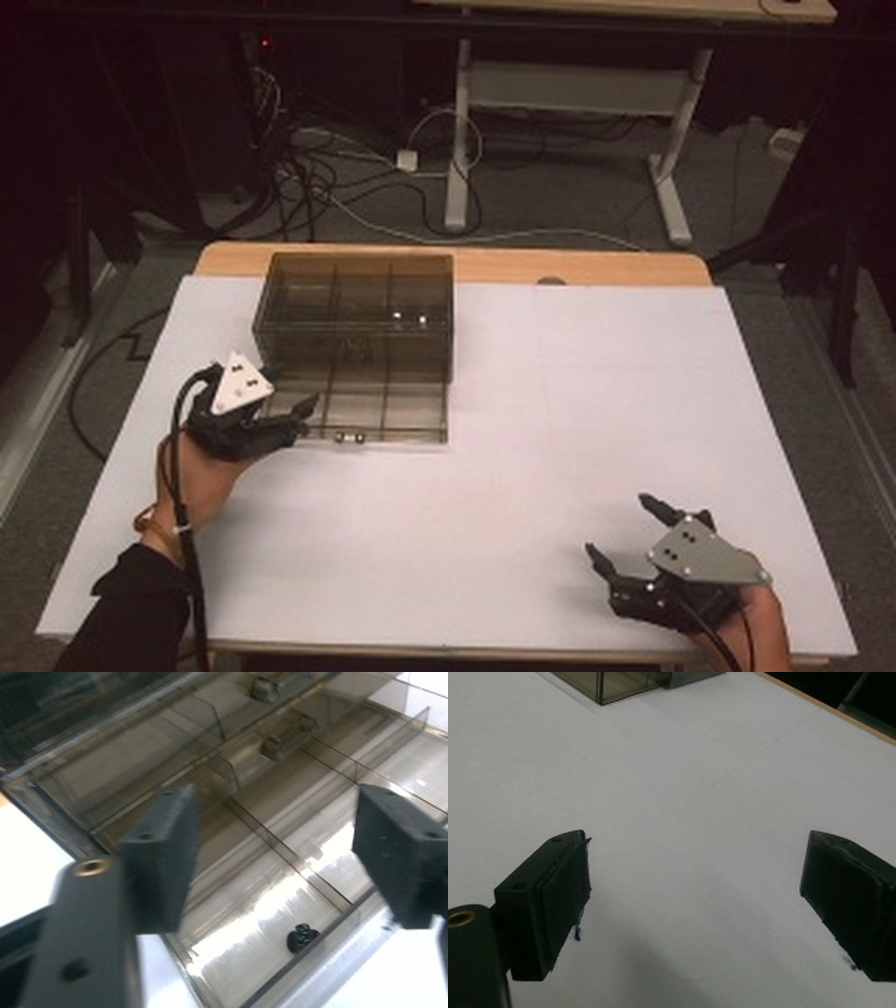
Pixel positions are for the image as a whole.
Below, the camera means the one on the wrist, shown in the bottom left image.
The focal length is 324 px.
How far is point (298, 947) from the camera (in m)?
0.151
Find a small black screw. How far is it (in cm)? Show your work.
Position in the image: (301, 937)
Endpoints: (289, 948), (309, 928)
Size in pixels = sqrt((309 - 289)^2 + (948 - 928)^2) = 28 px
Real size: about 1.4 cm
Distance from the camera = focal length * real size / size in pixels = 324 * 1.4 / 28 = 16.2 cm
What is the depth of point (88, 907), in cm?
6.1
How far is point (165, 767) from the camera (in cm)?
14.1
